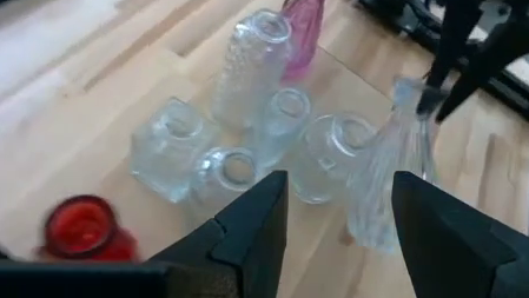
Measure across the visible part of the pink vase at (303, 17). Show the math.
Physical size ≈ 4.4 cm
Opposite edges: (283, 10), (320, 23)
Size in the image = √((320 - 283)² + (23 - 10)²) = 39 px
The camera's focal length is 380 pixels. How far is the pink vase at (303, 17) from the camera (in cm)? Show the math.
Depth = focal length · physical size / size in the image = 380 · 4.4 / 39 = 42.9 cm
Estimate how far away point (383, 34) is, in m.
0.677
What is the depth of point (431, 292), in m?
0.081
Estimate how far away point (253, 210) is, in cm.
7.8
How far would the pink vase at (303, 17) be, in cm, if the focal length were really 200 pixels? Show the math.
Depth = focal length · physical size / size in the image = 200 · 4.4 / 39 = 22.6 cm
